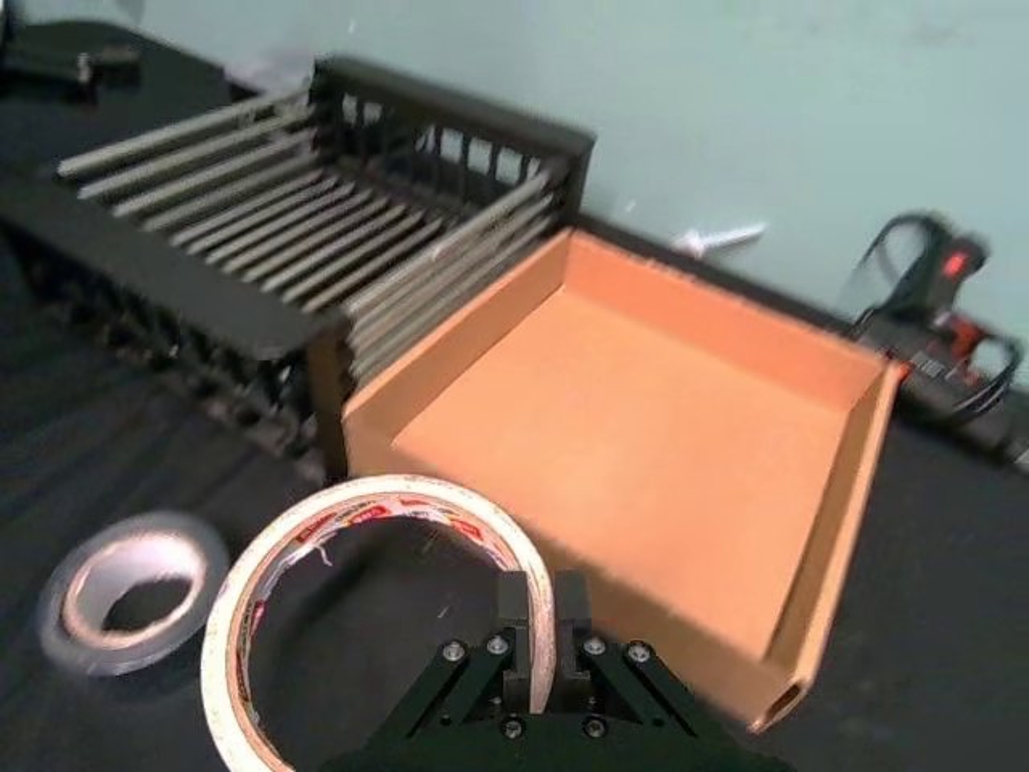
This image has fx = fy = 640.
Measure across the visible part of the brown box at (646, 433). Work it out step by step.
True size ≈ 20.4 cm
Opposite edges: (459, 313), (846, 562)
Apparent size = √((846 - 459)² + (562 - 313)²) = 460 px
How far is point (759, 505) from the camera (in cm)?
29.9
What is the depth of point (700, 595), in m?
0.262
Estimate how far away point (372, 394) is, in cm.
27.7
